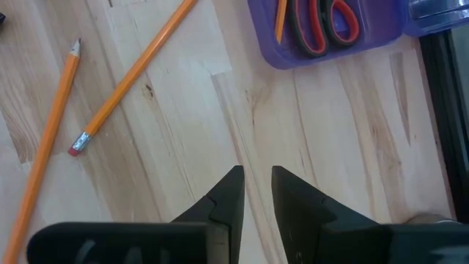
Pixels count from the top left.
Answer right or left: which side of the pencil at <39, 164> is the gripper on in the image? -> Right.
The pencil at <39, 164>: which way does the scissors at <325, 12> have to move to get there, right or left? -> Left.
Moving the pencil at <39, 164> toward the scissors at <325, 12>: up or down, as seen in the picture? -> Up.
